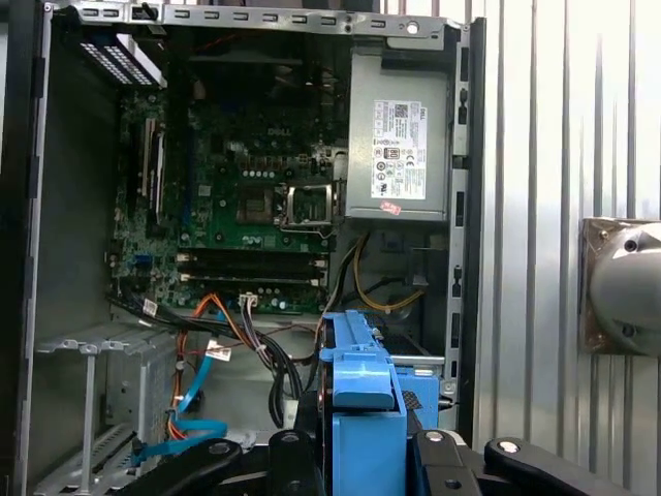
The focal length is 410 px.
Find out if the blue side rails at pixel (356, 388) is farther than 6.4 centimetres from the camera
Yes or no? yes
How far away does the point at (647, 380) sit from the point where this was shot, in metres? approximately 0.482 metres
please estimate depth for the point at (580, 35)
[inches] approximately 19.3 inches
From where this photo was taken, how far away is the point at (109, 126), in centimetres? approximately 43.9 centimetres
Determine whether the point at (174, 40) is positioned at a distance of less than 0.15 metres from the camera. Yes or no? no
